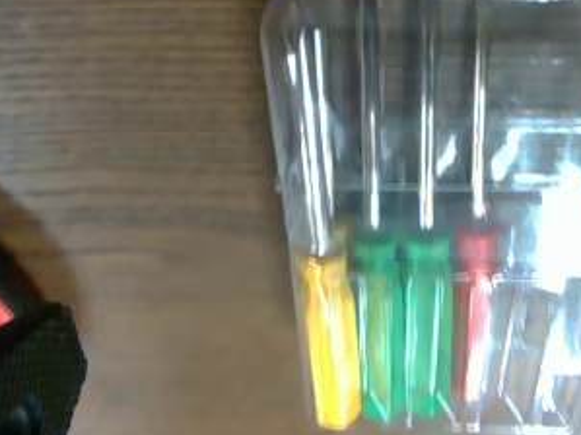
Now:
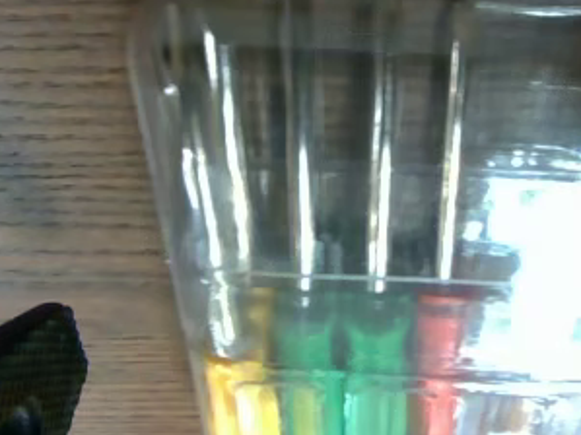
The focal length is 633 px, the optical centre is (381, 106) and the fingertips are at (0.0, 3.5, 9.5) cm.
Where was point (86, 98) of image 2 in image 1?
[184, 69]
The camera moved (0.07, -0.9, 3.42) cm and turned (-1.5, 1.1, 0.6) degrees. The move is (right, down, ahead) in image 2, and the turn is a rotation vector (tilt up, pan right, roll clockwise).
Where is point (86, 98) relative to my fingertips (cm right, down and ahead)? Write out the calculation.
Same point in image 1: (184, 69)
Lens distortion: small
Without the rotation = (184, 69) rotated by (1.5, -1.1, -0.6) degrees = (170, 54)
Disparity in x = 170 - 86 = 84 px
Pixels from centre = 170 - 381 = -211 px
Depth = (focal length * move right - pixels from centre * move ahead) / disparity = (633 * 0.07 - (-211) * 3.42) / 84 = (44.31 - (-721.62)) / 84 = 765.93 / 84 = 9.1 cm
Right of the camera = (x - centre x) * depth / focal length = (86 - 381) * 9.1 / 633 = -4.2 cm
Down from the camera = (y - centre y) * depth / focal length = (98 - 106) * 9.1 / 633 = -0.1 cm
Offset = (right, down, depth) - fingertips = (-4.2, -0.1, 9.1) - (0.0, 3.5, 9.5) = (-4.2, -3.6, -0.4) cm
Is that point where the fingertips would close? no
